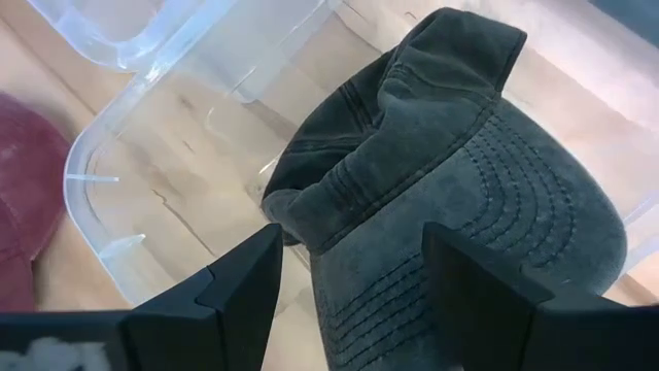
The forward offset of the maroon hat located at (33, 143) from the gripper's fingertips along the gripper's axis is 20.8 centimetres.
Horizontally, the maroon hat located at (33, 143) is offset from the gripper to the left.
